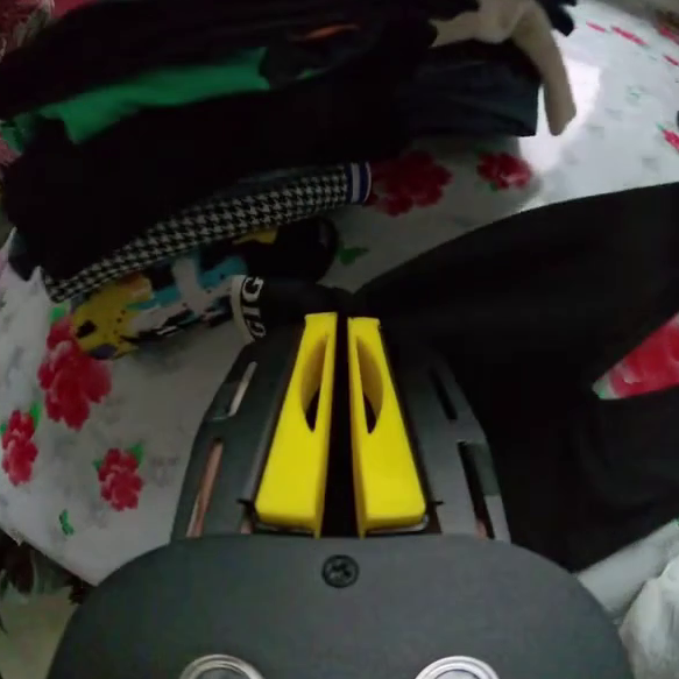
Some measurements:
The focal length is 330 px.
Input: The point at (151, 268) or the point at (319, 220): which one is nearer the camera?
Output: point at (151, 268)
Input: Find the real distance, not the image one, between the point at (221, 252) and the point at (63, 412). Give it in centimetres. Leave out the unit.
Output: 41.5
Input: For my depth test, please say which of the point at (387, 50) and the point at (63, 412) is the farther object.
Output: point at (63, 412)
